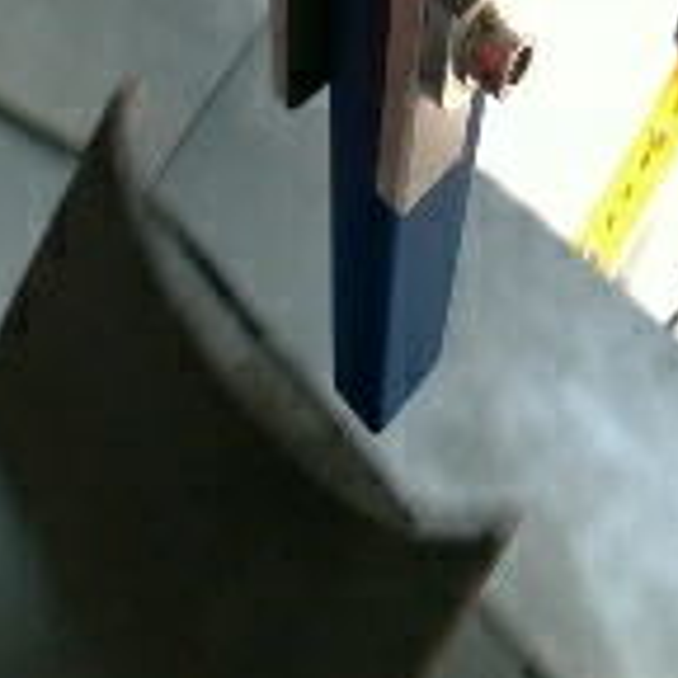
Depth-wise, which is further back, the point at <284, 426> or the point at <101, 280>?
The point at <101, 280> lies farther out.
Depth-wise, which is further back, the point at <21, 261> or the point at <449, 355>?
The point at <449, 355> lies farther out.
Depth-wise, which is further back, the point at <77, 468> or the point at <223, 124>?
The point at <223, 124> lies farther out.
